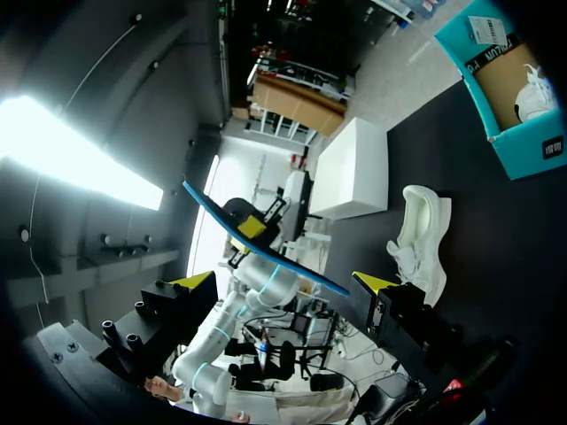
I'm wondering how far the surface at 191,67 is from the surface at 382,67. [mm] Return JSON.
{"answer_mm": 3471}

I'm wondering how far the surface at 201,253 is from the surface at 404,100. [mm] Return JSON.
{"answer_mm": 5286}

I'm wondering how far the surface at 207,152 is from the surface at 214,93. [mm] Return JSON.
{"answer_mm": 1740}

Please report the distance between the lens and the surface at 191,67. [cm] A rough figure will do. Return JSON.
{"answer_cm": 264}

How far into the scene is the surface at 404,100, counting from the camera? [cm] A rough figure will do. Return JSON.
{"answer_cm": 143}

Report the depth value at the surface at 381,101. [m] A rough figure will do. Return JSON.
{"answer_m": 1.87}

